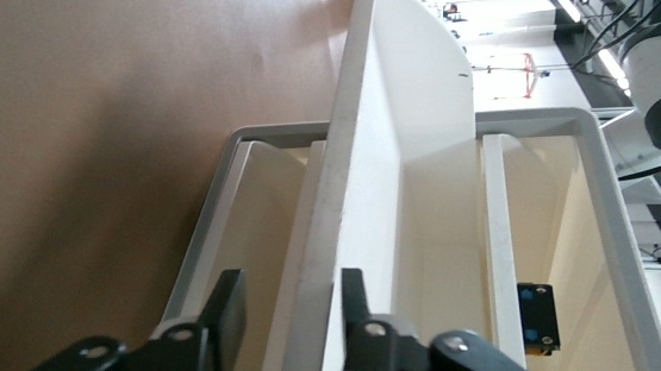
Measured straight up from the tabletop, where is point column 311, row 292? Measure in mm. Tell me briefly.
It's 142 millimeters up.
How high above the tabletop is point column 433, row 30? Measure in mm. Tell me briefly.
Its height is 181 millimeters.
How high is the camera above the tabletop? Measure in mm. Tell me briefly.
It's 189 millimeters up.
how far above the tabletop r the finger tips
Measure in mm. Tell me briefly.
The tips are 133 millimeters up.
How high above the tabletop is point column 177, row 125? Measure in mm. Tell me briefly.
It's 0 millimeters up.
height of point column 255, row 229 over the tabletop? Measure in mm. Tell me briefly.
Its height is 28 millimeters.
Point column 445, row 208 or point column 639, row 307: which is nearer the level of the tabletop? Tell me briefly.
It's point column 445, row 208.
